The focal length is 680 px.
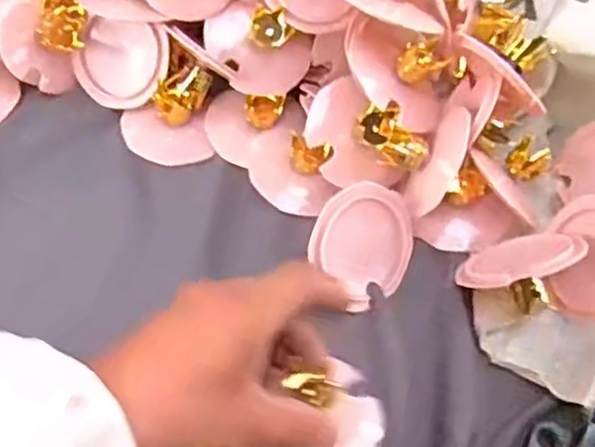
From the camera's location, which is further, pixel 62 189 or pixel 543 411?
pixel 62 189

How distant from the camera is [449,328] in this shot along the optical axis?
410mm

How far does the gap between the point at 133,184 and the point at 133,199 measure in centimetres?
1.4

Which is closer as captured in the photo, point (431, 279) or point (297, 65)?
point (431, 279)

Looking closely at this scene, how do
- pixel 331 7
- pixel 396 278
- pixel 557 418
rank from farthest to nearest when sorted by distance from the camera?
pixel 331 7, pixel 396 278, pixel 557 418

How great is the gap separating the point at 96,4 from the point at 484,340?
337mm

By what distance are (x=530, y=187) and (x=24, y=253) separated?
34.6 cm

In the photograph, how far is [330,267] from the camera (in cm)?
40.1

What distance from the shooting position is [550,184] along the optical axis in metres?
0.49

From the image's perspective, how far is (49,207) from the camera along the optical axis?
0.42 metres

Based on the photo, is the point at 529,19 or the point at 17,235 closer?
the point at 17,235

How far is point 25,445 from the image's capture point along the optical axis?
243 mm

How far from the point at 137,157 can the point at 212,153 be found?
2.04 inches

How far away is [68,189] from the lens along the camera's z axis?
0.43 m

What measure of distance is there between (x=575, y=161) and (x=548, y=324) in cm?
12.6

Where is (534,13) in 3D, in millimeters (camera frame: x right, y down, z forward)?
(175, -155, 506)

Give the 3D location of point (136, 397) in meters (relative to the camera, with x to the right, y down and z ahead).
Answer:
(-0.062, 0.067, 0.262)

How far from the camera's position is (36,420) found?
0.25 meters

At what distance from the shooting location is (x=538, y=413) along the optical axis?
0.38 metres

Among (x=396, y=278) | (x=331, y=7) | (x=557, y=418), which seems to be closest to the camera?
(x=557, y=418)

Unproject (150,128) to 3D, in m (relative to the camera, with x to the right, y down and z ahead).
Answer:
(-0.106, -0.068, 0.485)

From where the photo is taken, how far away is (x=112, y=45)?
48.4 centimetres

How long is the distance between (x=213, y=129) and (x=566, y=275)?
256mm
